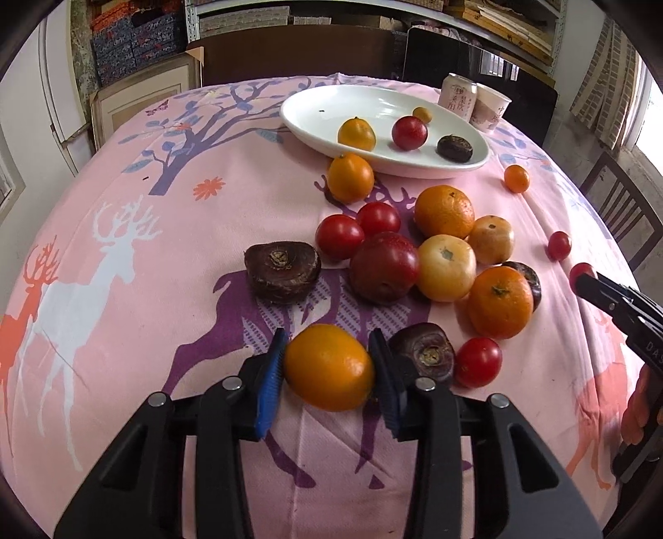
Q1. Which one is closer up, pixel 299,297 or pixel 332,372?
A1. pixel 332,372

Q2. Which is more close to camera, pixel 212,298 or pixel 170,154?
A2. pixel 212,298

Q3. the depth at pixel 407,445 in cm?
A3. 10.6 cm

Q4. Report the depth value at pixel 236,285. In cm, please.
A4. 15.6 cm

